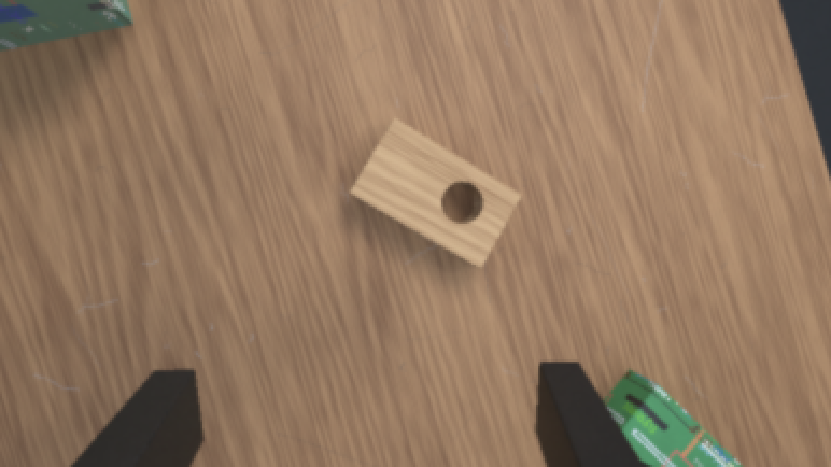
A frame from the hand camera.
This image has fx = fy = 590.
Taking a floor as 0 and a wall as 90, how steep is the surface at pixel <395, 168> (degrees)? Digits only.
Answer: 0
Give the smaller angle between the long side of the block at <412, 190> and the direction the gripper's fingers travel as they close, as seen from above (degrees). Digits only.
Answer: 31
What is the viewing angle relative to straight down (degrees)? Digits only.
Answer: 7
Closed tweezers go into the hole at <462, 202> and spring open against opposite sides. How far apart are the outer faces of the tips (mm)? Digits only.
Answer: 21
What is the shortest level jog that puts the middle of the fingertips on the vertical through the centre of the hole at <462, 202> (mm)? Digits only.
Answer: 68
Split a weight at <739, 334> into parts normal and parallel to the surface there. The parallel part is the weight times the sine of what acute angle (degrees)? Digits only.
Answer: 0
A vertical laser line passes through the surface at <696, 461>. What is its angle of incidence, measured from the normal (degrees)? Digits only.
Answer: 0
